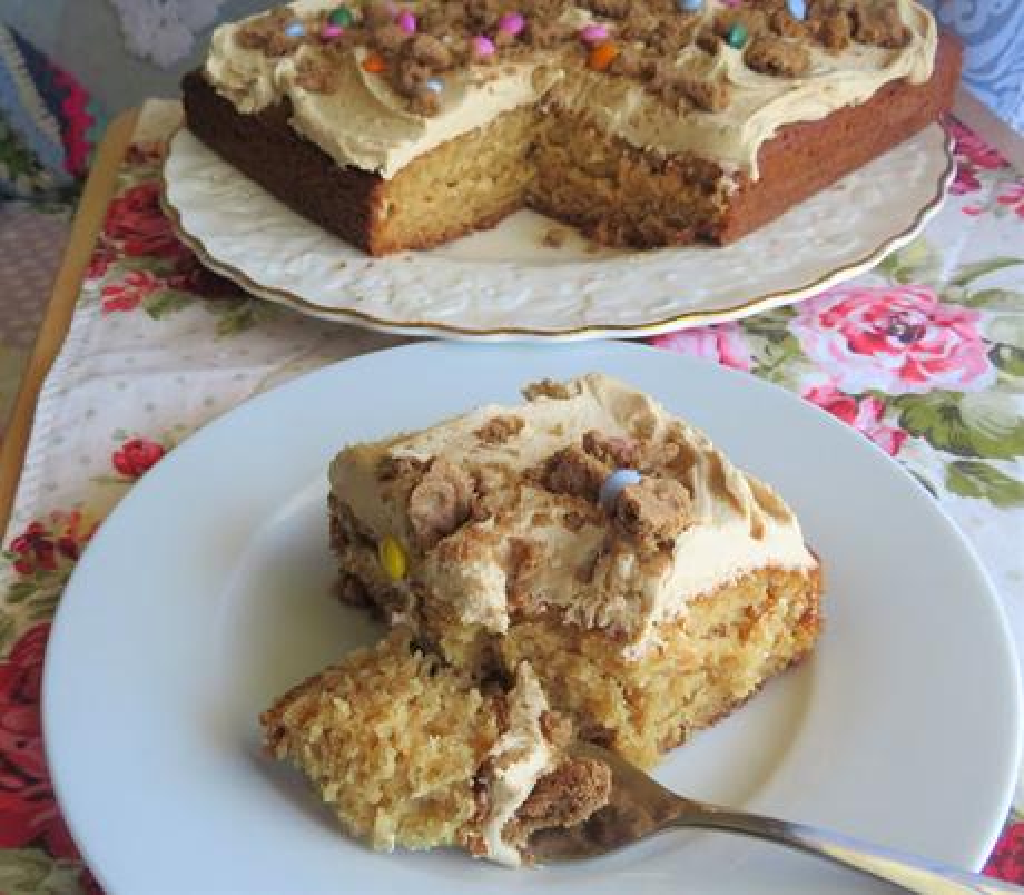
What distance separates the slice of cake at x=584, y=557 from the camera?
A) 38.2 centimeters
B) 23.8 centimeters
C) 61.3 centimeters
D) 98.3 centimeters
A)
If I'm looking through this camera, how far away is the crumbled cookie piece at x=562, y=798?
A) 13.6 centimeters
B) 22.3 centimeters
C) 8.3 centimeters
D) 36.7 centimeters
D)
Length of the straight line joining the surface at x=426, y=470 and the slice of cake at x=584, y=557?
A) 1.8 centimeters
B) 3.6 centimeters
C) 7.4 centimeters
B)
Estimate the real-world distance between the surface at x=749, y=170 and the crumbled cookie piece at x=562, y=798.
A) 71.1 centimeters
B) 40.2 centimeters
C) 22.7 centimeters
C)
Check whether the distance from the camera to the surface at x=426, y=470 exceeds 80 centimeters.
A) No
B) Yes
A)
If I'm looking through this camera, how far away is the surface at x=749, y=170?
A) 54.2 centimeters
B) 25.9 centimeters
A)
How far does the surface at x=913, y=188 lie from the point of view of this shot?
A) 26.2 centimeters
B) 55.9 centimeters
B)
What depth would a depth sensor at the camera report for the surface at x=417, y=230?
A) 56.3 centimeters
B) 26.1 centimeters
A)
